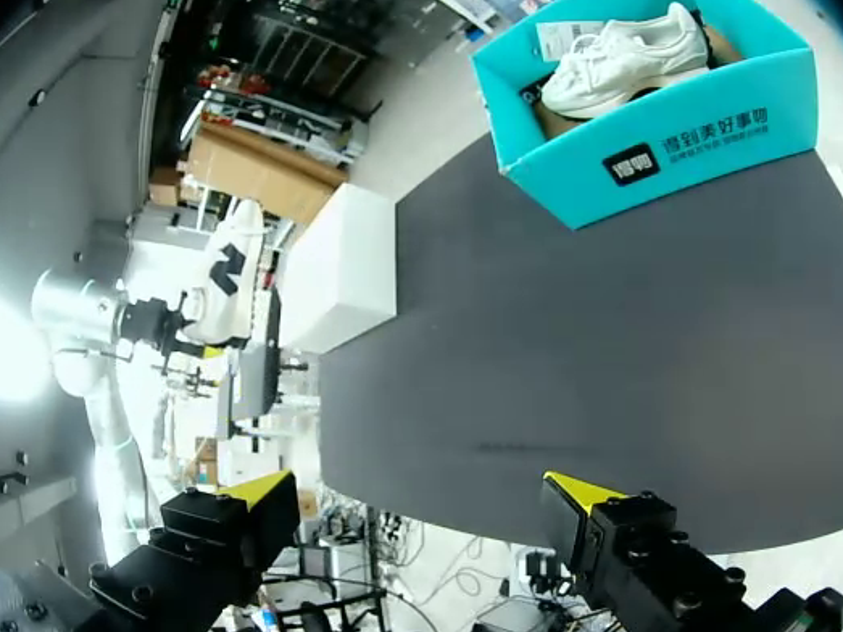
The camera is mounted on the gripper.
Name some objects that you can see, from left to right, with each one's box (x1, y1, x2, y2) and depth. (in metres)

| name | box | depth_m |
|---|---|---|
| brown cardboard box | [148, 168, 181, 206] | 3.228 |
| brown cardboard box | [179, 181, 203, 205] | 3.470 |
| brown cardboard box | [189, 126, 345, 224] | 3.029 |
| brown cardboard box | [197, 437, 218, 461] | 3.375 |
| brown cardboard box | [197, 459, 219, 487] | 3.250 |
| white box | [279, 184, 397, 353] | 0.628 |
| brown cardboard box | [298, 490, 319, 519] | 2.705 |

